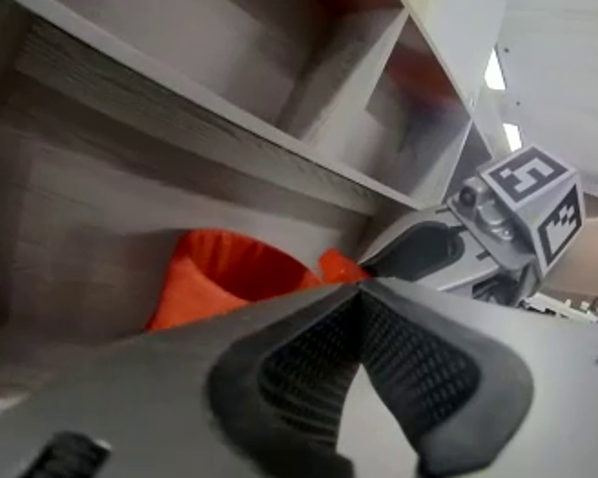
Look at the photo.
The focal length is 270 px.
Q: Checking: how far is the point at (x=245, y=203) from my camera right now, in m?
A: ~0.394 m
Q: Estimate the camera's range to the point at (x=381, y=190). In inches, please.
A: ~13.9 in
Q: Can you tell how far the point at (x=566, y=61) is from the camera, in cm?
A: ~141.5 cm
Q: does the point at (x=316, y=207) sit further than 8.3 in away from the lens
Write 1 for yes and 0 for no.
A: 1
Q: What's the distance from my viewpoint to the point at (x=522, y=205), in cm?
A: ~16.2 cm
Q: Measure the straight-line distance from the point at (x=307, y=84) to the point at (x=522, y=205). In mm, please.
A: ~290 mm
